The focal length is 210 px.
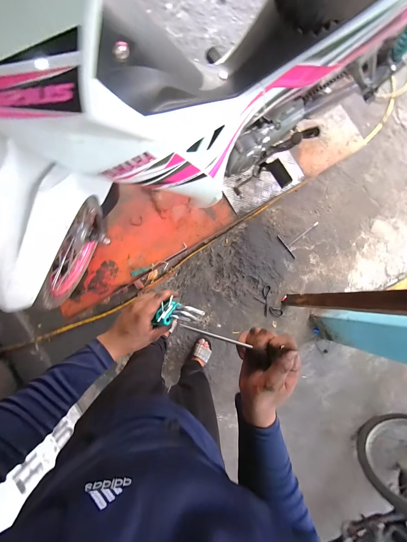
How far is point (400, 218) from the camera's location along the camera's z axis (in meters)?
1.51

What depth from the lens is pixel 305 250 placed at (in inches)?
55.64

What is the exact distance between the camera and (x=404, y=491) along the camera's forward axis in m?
1.17

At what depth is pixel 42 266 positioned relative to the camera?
41.5 centimetres

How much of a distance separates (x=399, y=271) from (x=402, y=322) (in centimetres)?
88.7

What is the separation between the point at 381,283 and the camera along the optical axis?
143.5cm

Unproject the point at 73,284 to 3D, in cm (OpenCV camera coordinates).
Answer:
(-48.8, 5.1, 78.4)

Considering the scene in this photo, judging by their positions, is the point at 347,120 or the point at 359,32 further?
the point at 347,120

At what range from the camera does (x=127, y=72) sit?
35.1cm

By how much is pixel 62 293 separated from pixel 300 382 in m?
1.52

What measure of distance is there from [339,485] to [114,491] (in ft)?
5.71

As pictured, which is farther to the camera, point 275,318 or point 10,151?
point 275,318

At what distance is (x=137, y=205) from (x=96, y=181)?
553 mm

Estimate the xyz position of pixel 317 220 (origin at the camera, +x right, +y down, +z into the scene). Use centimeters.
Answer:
(78.8, -35.0, 144.6)

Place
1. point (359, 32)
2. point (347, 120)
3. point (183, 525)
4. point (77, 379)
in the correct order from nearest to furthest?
point (183, 525)
point (77, 379)
point (359, 32)
point (347, 120)

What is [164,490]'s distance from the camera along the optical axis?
0.689 feet

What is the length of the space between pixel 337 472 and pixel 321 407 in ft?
1.12

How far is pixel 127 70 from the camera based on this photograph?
35.0cm

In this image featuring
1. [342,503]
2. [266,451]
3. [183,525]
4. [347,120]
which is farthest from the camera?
[342,503]

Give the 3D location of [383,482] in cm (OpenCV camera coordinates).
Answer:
(95.6, 112.4, 111.2)

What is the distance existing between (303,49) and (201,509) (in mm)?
815

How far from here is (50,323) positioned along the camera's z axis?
4.219 feet

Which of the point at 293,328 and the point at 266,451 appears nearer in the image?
the point at 266,451
